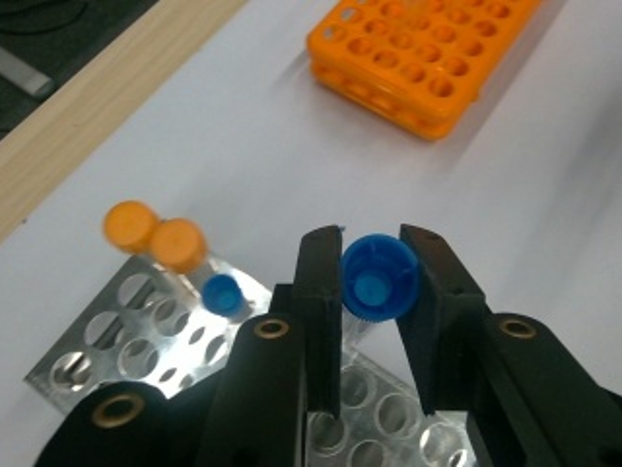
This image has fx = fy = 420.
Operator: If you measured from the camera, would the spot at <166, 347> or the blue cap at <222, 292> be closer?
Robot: the blue cap at <222, 292>
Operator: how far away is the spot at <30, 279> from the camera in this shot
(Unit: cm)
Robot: 30.3 centimetres
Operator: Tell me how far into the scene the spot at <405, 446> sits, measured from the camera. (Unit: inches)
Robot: 7.2 inches
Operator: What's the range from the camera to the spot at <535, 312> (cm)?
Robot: 27.3 centimetres
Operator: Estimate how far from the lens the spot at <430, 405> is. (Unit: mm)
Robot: 81 millimetres
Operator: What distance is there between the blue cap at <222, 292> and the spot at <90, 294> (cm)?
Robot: 17.8 centimetres
